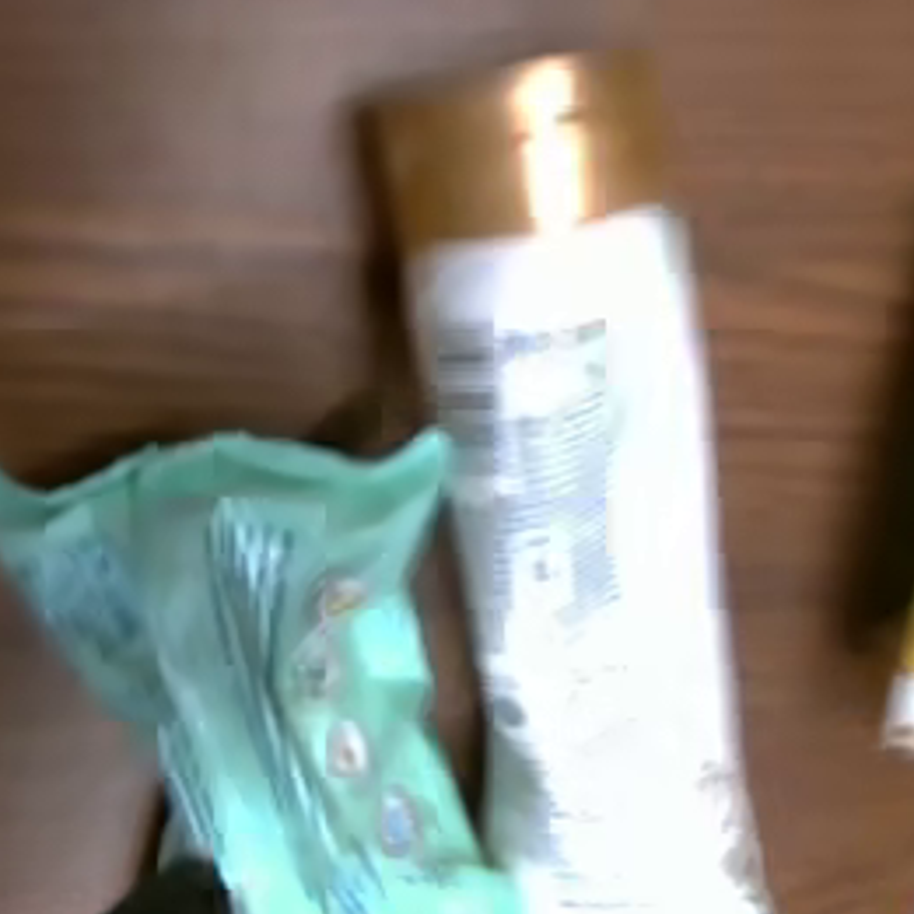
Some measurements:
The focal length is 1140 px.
As a shutter curtain closes across the frame starting from the right, which is hidden last, the teal pouch or the gold cap at pixel (530,152)?
Answer:
The teal pouch
If you subtract the horizontal image position of the teal pouch from that of the gold cap at pixel (530,152), measured from the left edge, is the result positive?
Answer:
Yes
